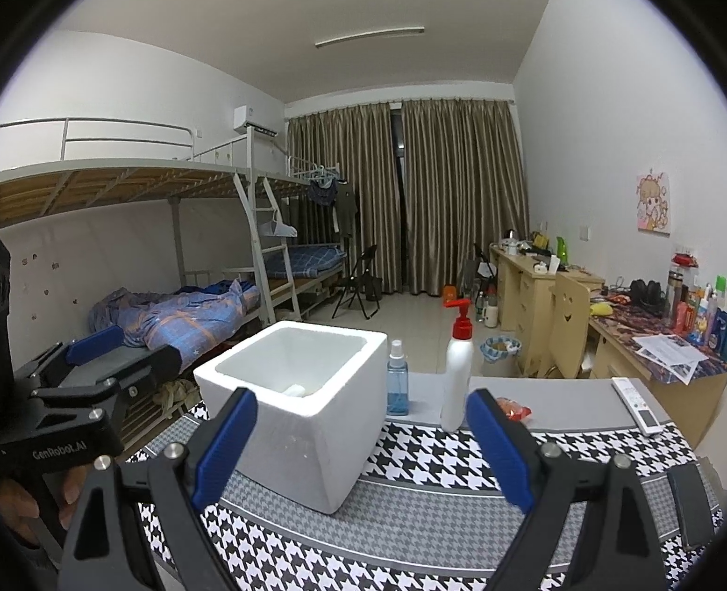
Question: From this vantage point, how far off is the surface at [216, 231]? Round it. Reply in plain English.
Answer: The camera is 2.8 m from the surface at [216, 231].

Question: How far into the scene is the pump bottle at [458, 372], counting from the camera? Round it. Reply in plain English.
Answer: 0.4 m from the camera.

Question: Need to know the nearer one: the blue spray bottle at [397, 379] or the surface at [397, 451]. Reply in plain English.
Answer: The surface at [397, 451] is closest.

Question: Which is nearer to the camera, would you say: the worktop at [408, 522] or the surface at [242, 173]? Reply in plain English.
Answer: The worktop at [408, 522] is closest.

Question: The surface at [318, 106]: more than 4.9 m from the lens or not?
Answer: No

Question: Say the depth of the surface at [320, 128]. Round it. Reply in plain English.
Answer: The depth is 3.7 m.

